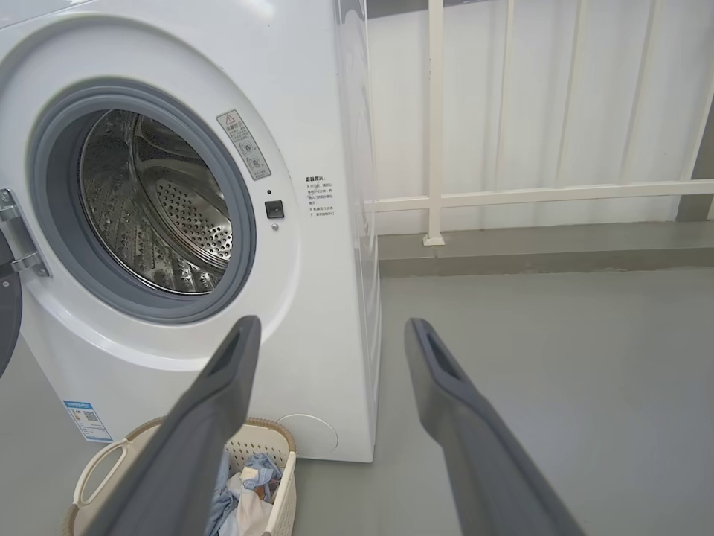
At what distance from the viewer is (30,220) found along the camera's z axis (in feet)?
1.545

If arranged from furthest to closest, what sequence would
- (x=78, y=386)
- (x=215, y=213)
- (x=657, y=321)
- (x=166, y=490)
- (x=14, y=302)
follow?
1. (x=657, y=321)
2. (x=215, y=213)
3. (x=78, y=386)
4. (x=14, y=302)
5. (x=166, y=490)

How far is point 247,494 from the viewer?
43.9cm

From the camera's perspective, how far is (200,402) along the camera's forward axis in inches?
2.73

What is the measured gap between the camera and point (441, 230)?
55.04 inches

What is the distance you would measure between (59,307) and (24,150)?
243mm

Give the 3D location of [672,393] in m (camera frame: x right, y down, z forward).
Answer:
(0.595, 0.237, 0.733)

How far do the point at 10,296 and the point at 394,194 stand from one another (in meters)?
1.072

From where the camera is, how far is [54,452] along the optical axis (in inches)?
26.23

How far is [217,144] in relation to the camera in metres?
0.410

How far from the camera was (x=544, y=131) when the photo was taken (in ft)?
3.775

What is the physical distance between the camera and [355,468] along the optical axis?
62.2 cm

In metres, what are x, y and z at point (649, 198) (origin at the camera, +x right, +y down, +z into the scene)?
(0.954, -0.228, 1.272)

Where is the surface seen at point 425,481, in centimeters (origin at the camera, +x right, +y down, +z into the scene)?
(10.9, 34.3, 59.9)

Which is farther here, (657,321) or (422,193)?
(422,193)

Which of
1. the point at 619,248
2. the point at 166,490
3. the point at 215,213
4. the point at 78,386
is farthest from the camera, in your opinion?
the point at 619,248

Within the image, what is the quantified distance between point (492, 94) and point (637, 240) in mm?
647

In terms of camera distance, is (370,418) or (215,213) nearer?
(370,418)

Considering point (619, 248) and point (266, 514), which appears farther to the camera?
point (619, 248)

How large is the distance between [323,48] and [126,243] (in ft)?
1.451

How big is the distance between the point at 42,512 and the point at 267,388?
461mm

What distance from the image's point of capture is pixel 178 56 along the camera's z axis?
364 mm

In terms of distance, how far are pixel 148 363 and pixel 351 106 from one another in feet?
1.604
